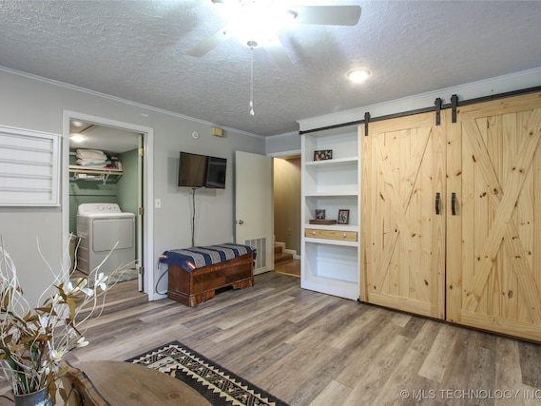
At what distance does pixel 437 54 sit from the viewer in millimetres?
2163

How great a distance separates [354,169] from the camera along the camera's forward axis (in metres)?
3.83

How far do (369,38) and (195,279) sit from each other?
2.86 m

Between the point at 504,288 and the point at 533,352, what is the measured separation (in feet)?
1.66

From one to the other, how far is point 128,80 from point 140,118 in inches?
28.6

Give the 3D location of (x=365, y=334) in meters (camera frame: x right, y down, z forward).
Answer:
(0.87, 1.20, 2.57)

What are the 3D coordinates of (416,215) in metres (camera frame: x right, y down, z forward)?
(1.55, 0.13, 2.98)

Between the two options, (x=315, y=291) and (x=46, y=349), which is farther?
(x=315, y=291)

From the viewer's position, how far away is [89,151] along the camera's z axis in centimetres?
495

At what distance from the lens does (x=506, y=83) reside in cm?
253

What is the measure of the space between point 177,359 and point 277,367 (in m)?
0.75

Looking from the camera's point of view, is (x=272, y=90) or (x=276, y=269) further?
(x=276, y=269)

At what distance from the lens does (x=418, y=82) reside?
2.65 meters

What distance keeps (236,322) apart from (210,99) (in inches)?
93.7

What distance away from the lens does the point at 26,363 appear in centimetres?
88

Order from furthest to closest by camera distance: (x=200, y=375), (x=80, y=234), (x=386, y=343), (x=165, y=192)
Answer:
1. (x=80, y=234)
2. (x=165, y=192)
3. (x=386, y=343)
4. (x=200, y=375)

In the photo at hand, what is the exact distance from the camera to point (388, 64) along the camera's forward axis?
232 cm

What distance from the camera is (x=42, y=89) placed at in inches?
102

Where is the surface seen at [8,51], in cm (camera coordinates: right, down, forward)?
(-199, -114, 212)

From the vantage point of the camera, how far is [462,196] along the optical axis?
8.92 feet

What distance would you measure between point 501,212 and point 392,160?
1.10 meters

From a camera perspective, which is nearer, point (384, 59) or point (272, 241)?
point (384, 59)

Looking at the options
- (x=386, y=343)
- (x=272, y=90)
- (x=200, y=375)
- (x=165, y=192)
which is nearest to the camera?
(x=200, y=375)
